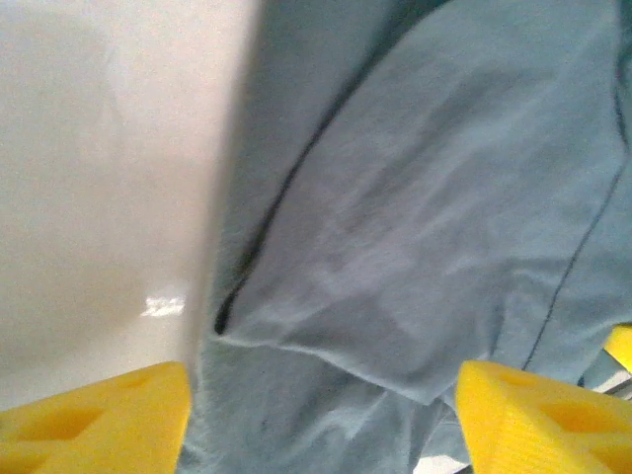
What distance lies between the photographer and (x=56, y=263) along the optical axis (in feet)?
0.287

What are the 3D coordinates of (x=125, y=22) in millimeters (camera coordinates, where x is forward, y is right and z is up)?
(81, -40, 45)

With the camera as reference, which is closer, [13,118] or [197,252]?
[13,118]

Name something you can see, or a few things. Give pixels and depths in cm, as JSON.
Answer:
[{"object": "grey t-shirt", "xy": [425, 226], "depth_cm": 13.1}]

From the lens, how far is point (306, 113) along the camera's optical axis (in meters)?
0.104

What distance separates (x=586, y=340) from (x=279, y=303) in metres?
0.186

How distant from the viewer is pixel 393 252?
0.128 m

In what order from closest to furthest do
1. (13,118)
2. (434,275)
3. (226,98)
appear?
(13,118) → (226,98) → (434,275)

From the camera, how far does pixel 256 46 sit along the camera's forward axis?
0.314 ft

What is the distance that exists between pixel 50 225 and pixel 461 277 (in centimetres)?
13.6

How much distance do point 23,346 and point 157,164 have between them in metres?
0.052

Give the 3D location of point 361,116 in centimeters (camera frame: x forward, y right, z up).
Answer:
(11.0, 1.3, 3.4)

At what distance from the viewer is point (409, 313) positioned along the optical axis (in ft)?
0.472

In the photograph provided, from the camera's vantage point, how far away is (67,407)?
71 mm

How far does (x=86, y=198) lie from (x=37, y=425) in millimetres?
46

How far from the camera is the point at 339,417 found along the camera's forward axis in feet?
0.472

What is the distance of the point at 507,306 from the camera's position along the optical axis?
0.177 m
